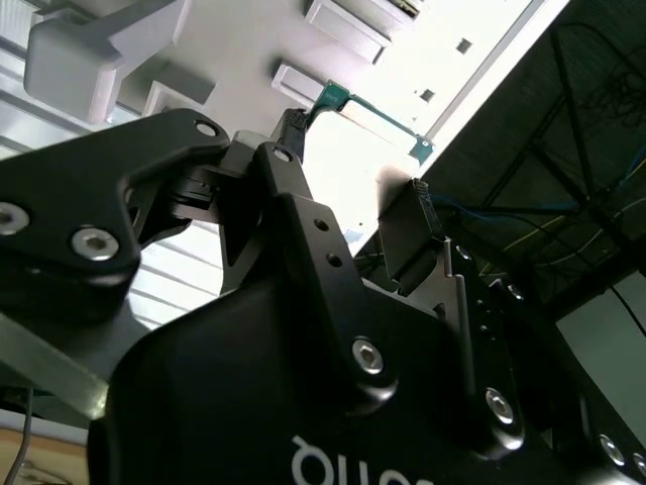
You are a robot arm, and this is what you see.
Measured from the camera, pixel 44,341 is 58 mm away.
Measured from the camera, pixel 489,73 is 287 mm away.
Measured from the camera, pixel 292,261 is 83 mm away.
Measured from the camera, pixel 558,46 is 987 mm away.
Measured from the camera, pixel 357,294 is 79 mm away.
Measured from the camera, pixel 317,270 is 78 mm away.
